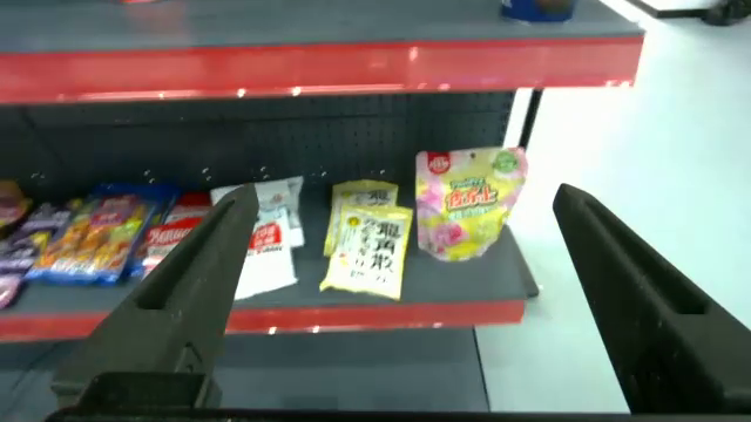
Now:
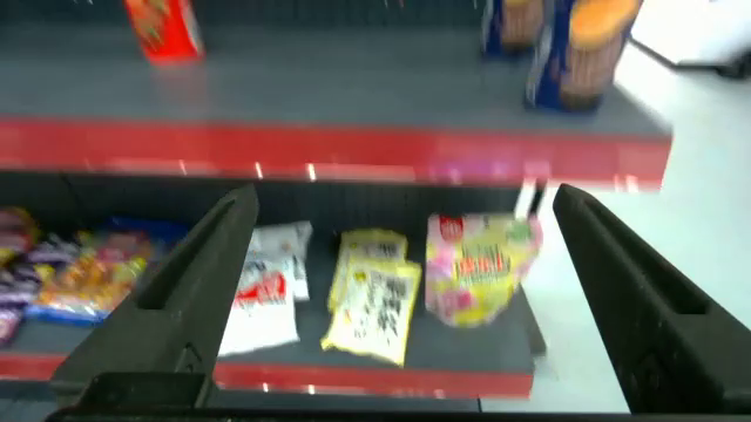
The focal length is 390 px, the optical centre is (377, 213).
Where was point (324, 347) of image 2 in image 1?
[322, 288]
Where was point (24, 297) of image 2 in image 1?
[21, 263]
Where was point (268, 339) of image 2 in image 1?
[267, 285]
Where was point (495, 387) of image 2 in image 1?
[488, 314]
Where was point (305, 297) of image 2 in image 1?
[301, 244]
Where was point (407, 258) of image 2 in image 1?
[398, 203]
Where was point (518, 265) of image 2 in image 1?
[505, 196]
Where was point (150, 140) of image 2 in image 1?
[135, 67]
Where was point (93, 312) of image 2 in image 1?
[92, 272]
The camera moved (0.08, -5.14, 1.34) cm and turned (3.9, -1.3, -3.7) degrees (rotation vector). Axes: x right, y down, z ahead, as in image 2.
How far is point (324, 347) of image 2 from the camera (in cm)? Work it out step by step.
In image 1: (322, 288)
Lens distortion: small
With the camera's turn undone = (322, 288) rotated by (-3.9, 1.3, 3.7) degrees = (325, 312)
Parallax in y = 312 - 347 = -35 px
Pixels from centre = 312 - 213 = 99 px
Depth = (focal length × move down - pixels from centre × move ahead) / parallax = (390 × (-5.14) - 99 × 1.34) / (-35) = (-2004.6 - 132.66) / (-35) = -2137.26 / (-35) = 61.1 cm
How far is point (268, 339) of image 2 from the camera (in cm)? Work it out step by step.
In image 1: (267, 285)
Lens distortion: small
With the camera's turn undone = (267, 285) rotated by (-3.9, 1.3, 3.7) degrees = (270, 305)
Parallax in y = 305 - 339 = -34 px
Pixels from centre = 305 - 213 = 92 px
Depth = (focal length × move down - pixels from centre × move ahead) / parallax = (390 × (-5.14) - 92 × 1.34) / (-34) = (-2004.6 - 123.28) / (-34) = -2127.88 / (-34) = 62.6 cm
